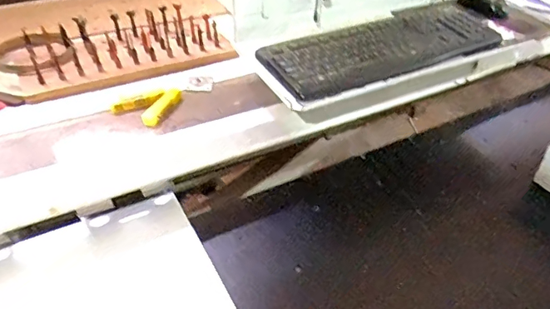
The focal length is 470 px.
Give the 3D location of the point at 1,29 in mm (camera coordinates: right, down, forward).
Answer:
(-576, -264, 1054)

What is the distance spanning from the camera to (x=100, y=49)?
91.3 cm

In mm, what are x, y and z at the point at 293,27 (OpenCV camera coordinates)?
(36, -240, 895)

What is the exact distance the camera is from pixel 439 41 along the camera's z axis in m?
0.81

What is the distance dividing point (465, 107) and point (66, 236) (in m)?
1.45

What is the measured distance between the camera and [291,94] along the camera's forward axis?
2.260 ft

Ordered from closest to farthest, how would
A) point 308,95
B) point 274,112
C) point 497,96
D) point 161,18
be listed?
point 308,95
point 274,112
point 161,18
point 497,96

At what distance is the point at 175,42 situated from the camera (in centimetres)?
96.5

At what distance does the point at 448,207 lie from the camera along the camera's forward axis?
90.5 centimetres

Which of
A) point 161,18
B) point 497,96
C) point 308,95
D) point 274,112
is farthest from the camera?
point 497,96

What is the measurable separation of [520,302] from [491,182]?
231mm

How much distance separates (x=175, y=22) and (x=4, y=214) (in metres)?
0.51

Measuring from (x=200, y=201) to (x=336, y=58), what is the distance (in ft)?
1.77

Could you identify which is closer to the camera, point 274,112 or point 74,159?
point 74,159

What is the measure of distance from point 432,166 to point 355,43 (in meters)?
0.31

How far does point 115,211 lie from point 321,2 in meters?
0.53

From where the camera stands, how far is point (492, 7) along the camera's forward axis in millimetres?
963

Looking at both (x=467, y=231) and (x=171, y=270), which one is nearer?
(x=171, y=270)

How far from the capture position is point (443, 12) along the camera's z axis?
35.70 inches

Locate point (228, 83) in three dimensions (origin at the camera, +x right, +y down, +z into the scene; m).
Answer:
(-0.086, -0.132, 0.891)

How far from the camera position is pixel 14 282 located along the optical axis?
67.8 cm

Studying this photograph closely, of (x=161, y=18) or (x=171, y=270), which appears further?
(x=161, y=18)

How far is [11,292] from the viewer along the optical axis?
668 mm
